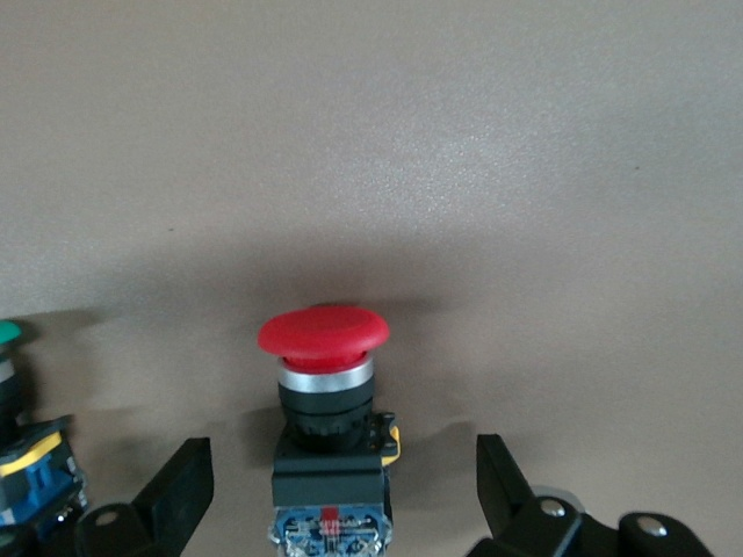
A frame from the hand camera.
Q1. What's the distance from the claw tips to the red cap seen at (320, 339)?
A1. approximately 0.056 meters

